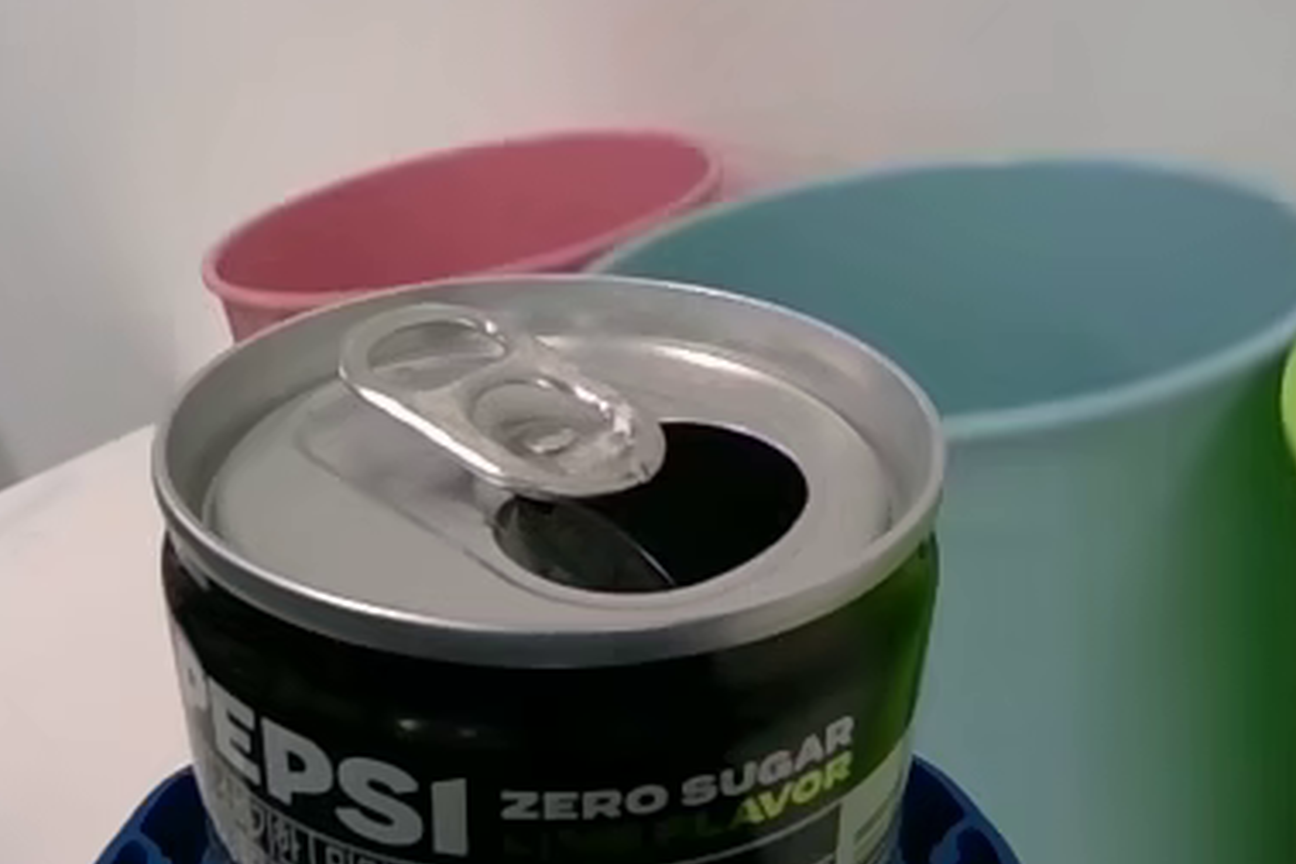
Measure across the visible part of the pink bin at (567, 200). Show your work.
Real size ≈ 17.0 cm
Edges: (204, 273), (717, 167)
Size in pixels = √((717 − 204)² + (273 − 167)²) = 524 px
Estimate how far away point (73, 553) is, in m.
0.79
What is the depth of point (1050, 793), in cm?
25.5
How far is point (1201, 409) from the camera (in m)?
0.23
